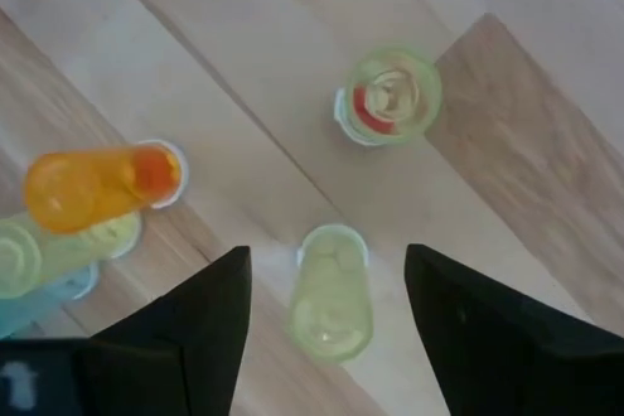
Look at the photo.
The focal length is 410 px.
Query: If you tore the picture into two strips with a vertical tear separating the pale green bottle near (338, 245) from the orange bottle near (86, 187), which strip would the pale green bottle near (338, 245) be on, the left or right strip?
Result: Right.
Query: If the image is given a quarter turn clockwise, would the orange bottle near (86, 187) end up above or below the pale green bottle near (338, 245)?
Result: Above.
